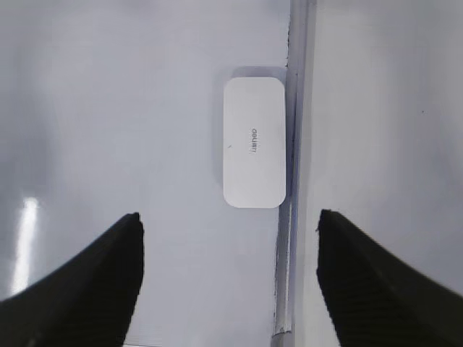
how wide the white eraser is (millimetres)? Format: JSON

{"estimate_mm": 60}

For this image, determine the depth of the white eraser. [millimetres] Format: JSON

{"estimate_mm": 347}

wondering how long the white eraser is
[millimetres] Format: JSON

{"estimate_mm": 129}

